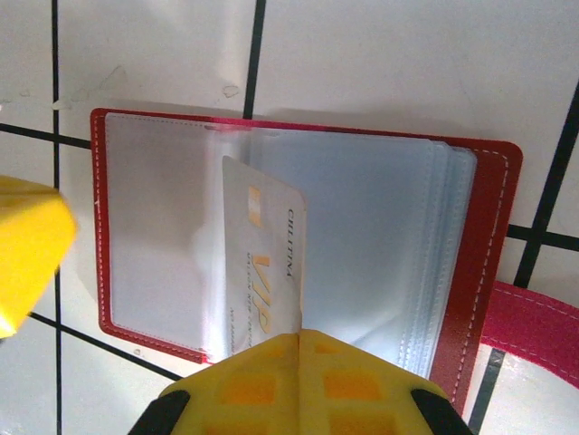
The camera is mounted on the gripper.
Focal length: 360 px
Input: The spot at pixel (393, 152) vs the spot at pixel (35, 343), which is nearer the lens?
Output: spot at pixel (393, 152)
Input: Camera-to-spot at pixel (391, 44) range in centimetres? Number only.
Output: 11.0
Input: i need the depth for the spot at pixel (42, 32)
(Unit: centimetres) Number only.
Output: 15.9
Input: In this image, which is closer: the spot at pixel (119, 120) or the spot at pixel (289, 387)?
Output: spot at pixel (289, 387)
